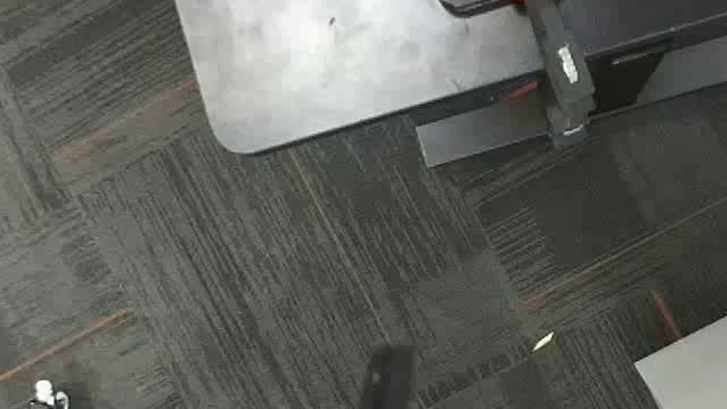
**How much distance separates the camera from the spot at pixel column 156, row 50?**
That's 1393 millimetres.

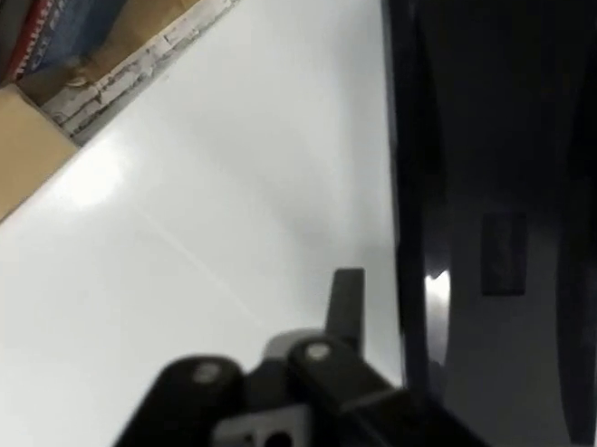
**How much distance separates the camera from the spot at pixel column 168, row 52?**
That's 1059 millimetres.

